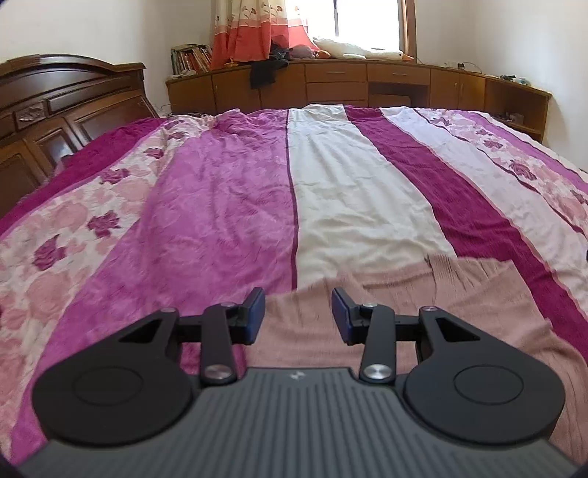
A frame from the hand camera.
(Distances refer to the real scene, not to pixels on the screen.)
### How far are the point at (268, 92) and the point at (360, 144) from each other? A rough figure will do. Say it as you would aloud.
One hundred fifty-one centimetres.

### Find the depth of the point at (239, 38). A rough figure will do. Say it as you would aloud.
One hundred eighty-five centimetres.

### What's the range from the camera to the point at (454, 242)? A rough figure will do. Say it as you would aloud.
Forty-four centimetres.

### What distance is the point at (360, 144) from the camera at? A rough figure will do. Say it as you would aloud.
Eighty-four centimetres.

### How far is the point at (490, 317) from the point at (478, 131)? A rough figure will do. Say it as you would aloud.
One hundred centimetres.

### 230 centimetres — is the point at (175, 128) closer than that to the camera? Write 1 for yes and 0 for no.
1

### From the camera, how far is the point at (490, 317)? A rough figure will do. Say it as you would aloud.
Thirty centimetres.

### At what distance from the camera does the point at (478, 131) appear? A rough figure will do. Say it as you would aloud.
Ninety-six centimetres.

